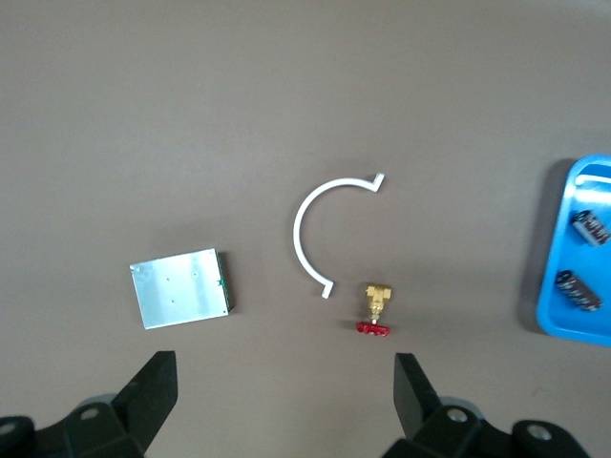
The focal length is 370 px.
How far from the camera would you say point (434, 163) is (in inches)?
21.57

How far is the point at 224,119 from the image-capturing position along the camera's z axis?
556mm

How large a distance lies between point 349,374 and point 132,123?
51.2cm

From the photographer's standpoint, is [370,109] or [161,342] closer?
[370,109]

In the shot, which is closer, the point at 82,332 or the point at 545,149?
the point at 545,149

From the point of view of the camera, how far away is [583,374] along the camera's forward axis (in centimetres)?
56.1

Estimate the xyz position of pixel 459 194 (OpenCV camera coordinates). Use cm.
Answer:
(22.5, -5.8, 54.9)

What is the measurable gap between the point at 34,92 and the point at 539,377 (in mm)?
892

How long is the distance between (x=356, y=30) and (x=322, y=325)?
1.460 feet

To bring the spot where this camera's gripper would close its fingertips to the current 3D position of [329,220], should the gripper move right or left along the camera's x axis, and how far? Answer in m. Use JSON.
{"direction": "right", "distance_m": 0.042}

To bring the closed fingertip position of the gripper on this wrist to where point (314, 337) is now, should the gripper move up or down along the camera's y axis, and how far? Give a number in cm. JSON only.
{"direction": "down", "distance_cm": 9.9}

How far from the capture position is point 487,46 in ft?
1.749

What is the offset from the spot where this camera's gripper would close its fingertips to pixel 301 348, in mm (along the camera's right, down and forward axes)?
(-1, 118, 412)

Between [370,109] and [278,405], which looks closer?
[370,109]

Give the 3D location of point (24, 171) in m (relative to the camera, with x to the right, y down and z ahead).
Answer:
(-0.444, -0.097, 0.572)

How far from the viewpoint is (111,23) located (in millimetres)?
552

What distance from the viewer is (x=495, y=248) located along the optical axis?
0.553 meters

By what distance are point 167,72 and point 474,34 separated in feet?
1.495

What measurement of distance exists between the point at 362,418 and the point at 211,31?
2.086 feet

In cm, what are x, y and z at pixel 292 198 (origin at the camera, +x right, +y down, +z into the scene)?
(-2.4, -5.2, 56.0)

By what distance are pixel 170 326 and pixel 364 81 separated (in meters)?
0.479

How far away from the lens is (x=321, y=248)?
564 millimetres

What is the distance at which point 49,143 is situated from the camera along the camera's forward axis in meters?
0.568

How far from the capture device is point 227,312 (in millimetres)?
538

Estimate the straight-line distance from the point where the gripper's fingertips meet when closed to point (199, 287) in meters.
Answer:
0.401
